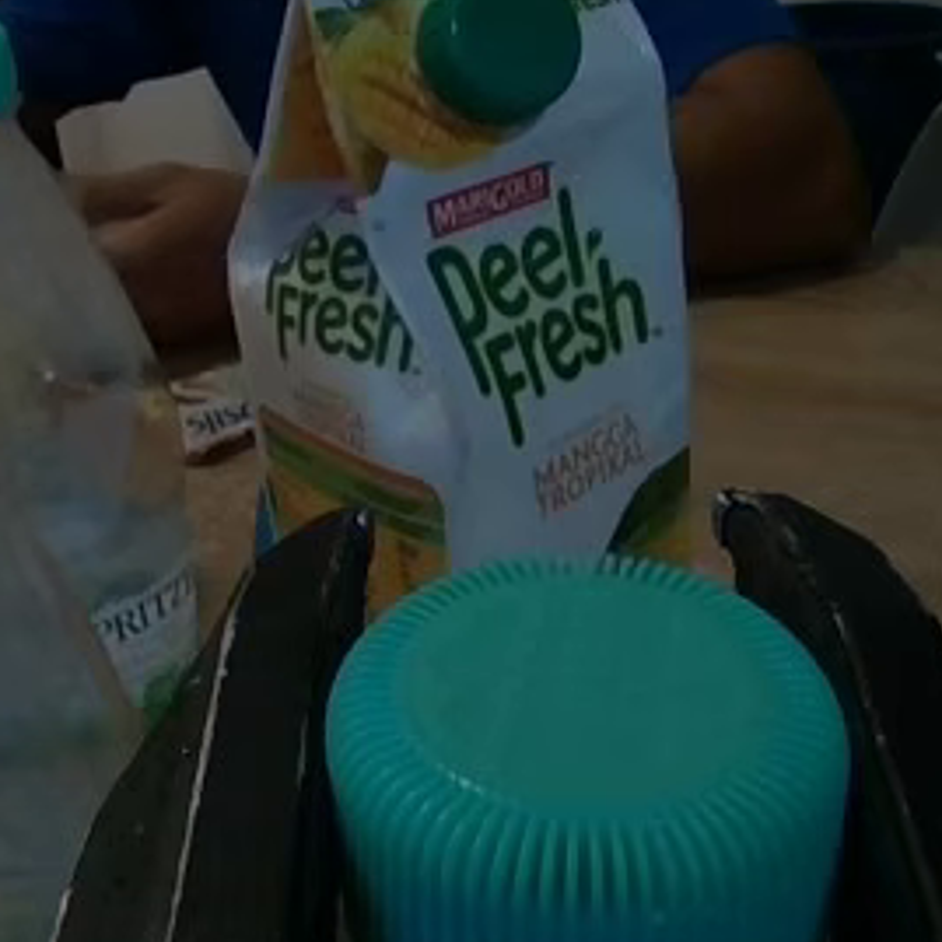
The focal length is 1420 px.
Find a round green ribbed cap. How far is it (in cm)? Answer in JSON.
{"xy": [590, 761], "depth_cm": 7.0}
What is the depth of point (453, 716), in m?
0.073
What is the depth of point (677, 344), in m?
0.305
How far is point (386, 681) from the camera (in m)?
0.076
